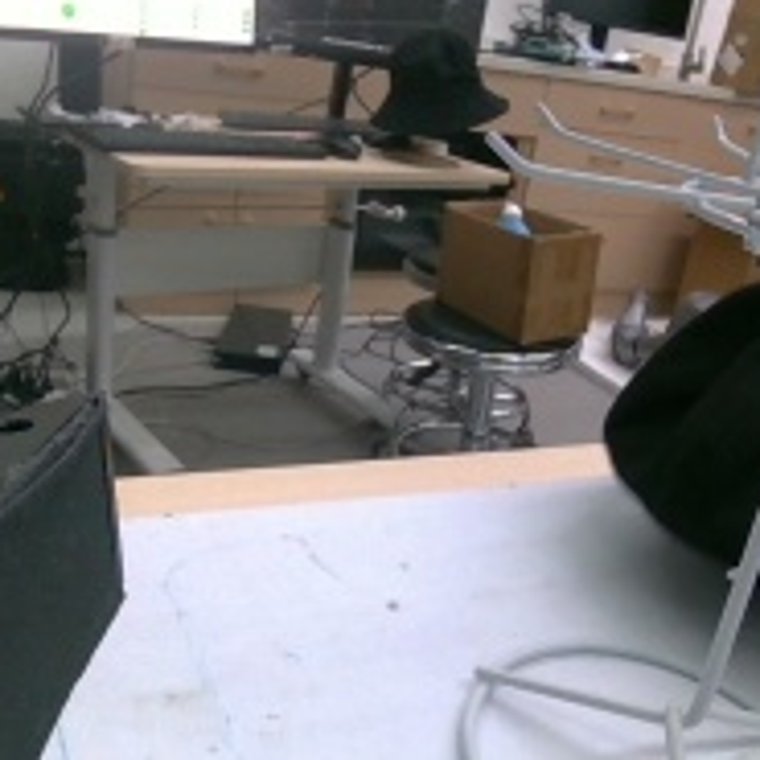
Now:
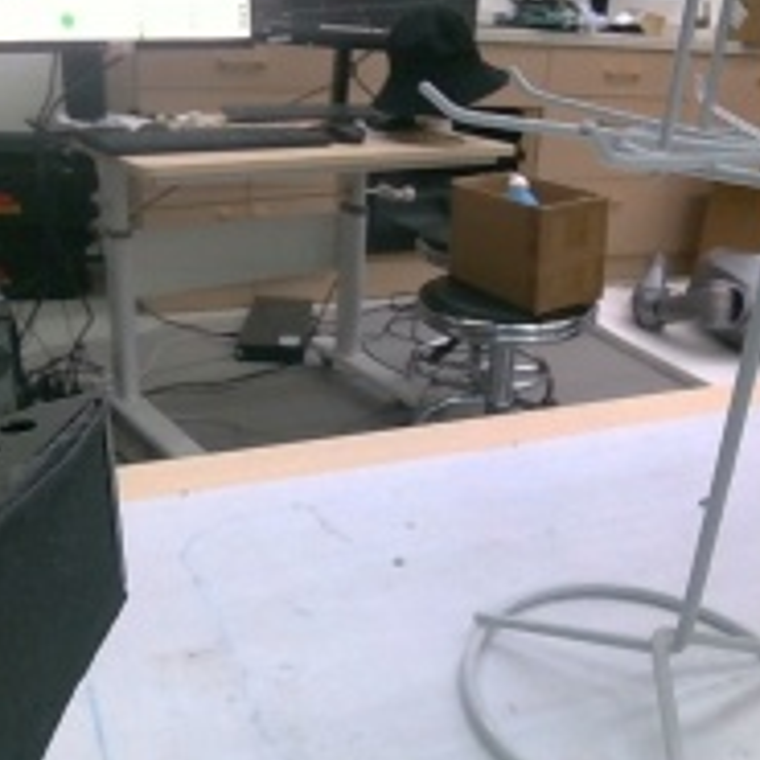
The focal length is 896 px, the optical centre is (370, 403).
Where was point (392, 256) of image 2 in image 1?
[376, 274]
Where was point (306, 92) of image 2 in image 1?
[302, 103]
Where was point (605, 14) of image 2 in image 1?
[603, 51]
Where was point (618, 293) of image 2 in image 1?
[599, 328]
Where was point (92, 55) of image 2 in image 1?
[90, 48]
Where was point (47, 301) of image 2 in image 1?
[24, 293]
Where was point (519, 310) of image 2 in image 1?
[505, 339]
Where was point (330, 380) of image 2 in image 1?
[307, 394]
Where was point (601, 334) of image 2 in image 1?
[583, 370]
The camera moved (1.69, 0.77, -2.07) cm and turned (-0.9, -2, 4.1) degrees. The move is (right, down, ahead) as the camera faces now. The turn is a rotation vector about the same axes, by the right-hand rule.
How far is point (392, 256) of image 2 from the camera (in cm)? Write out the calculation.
In image 1: (376, 274)
Lens distortion: small
Corrected for the turn = (376, 274) rotated by (0.9, 2, -4.1) degrees = (398, 258)
Disparity in x = 398 - 392 = 6 px, too small to triangulate
Depth ≈ 283.3 cm
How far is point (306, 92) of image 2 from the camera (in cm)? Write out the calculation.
In image 1: (302, 103)
Lens distortion: small
Corrected for the turn = (302, 103) rotated by (0.9, 2, -4.1) degrees = (311, 93)
Disparity in x = 311 - 306 = 5 px, too small to triangulate
Depth ≈ 255.7 cm
